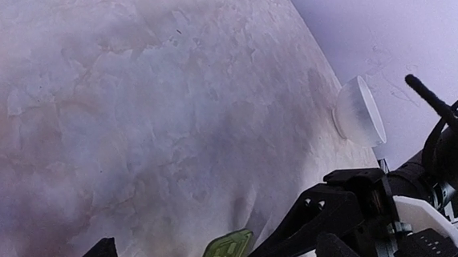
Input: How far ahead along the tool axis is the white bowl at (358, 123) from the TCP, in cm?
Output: 27.0 centimetres from the fingertips.
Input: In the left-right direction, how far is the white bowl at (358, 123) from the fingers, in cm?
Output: About 21.2 centimetres to the right.
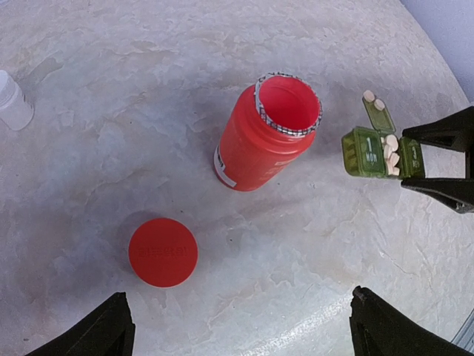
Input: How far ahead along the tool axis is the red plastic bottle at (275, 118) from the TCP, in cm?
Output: 7.9 centimetres from the fingertips.
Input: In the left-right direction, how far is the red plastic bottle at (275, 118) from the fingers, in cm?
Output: About 2.0 centimetres to the right.
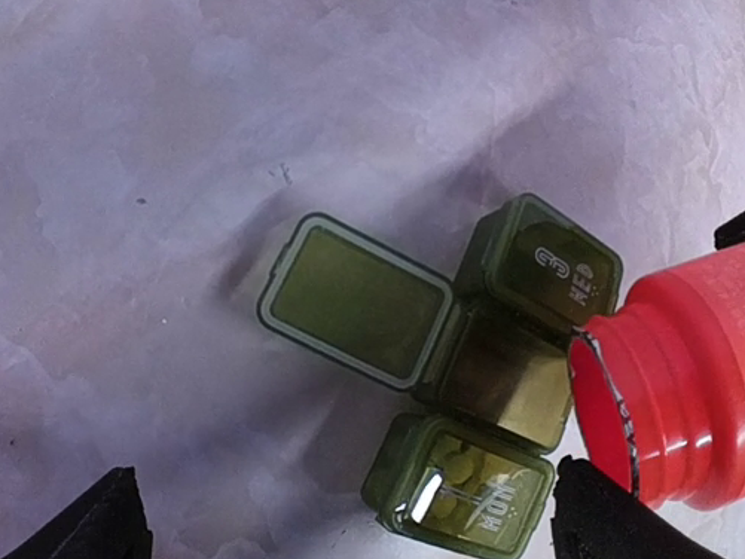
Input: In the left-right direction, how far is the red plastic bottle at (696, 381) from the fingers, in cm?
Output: About 5.8 centimetres to the right.
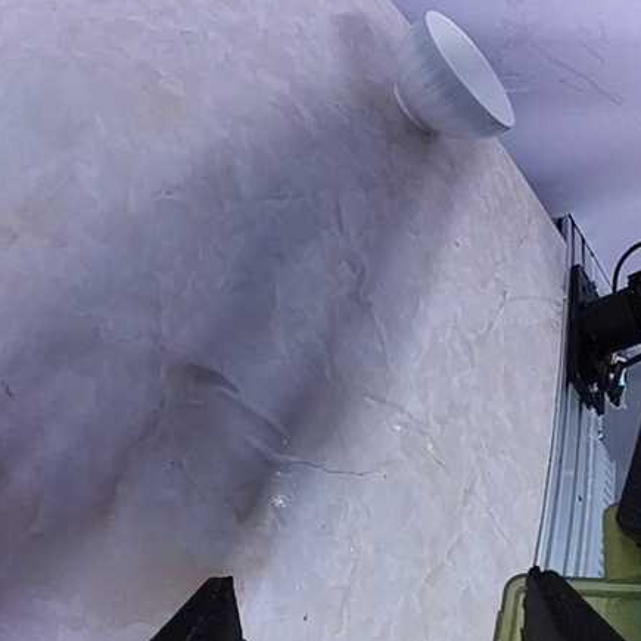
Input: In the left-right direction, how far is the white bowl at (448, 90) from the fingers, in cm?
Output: About 5.4 centimetres to the right.
